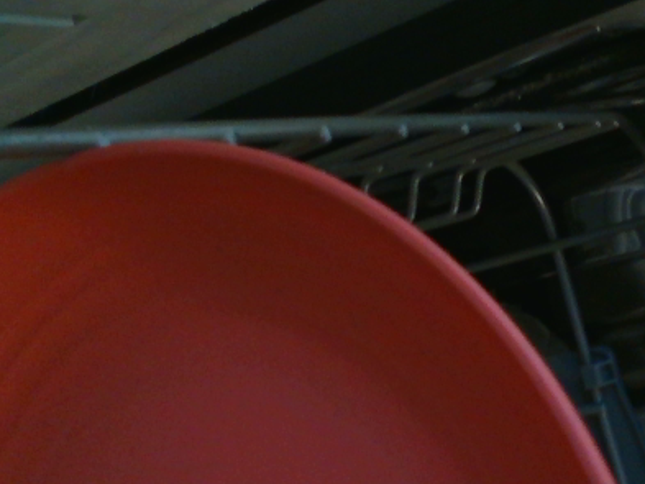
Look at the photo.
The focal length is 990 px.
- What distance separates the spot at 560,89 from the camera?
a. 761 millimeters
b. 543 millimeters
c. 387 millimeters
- c
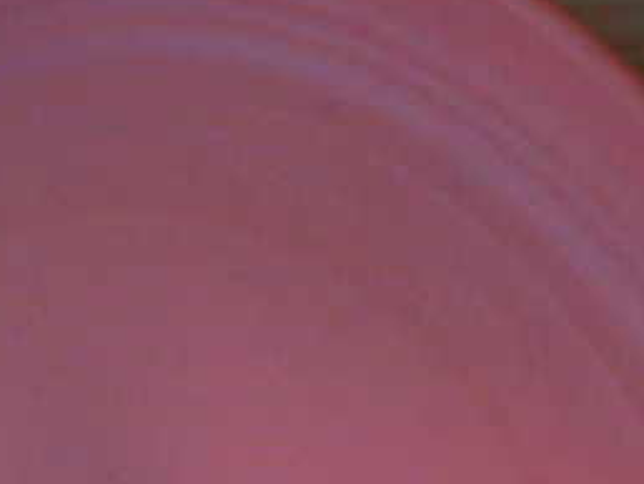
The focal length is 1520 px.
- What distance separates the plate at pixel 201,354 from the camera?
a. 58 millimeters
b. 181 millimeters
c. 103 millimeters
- b
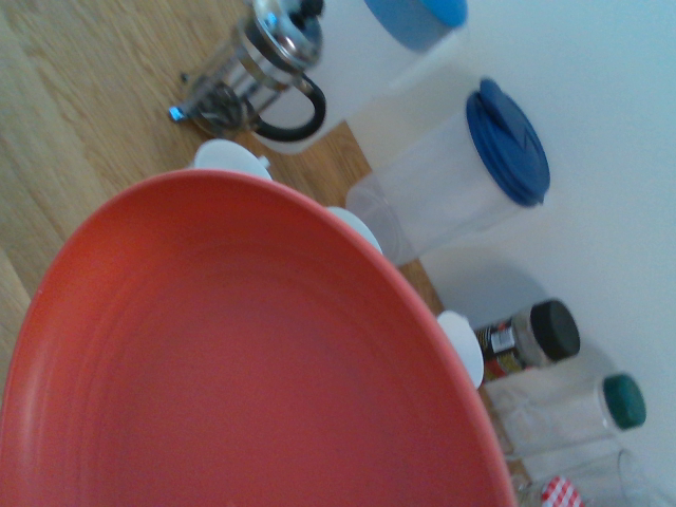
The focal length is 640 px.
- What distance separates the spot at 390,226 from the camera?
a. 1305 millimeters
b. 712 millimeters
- b
